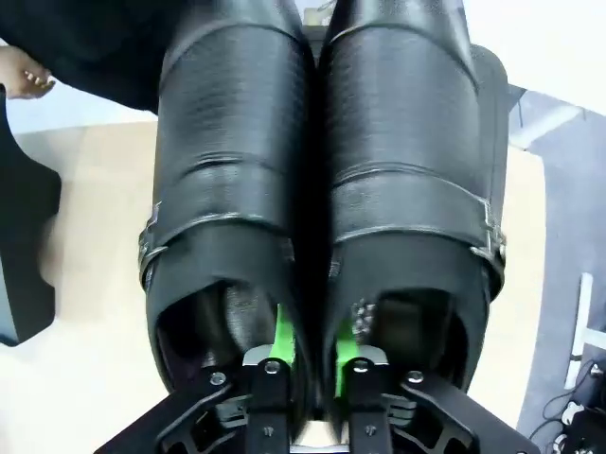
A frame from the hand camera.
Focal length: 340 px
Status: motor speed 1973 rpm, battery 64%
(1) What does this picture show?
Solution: Two shiny black leather-like items with straps and buckles, probably footwear, lie side by side above a pale wooden surface, with a black gripper with green parts at the bottom edge.
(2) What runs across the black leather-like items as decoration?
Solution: Raised bands or straps run across them, with metal buckles at the outer sides.
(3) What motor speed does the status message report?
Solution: The reported motor speed is 1973 rpm.
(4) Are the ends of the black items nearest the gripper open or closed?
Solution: The ends nearest the gripper are open, showing a dark hollow inside.
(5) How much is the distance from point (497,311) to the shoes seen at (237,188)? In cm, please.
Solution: Looks like 26.8 cm.
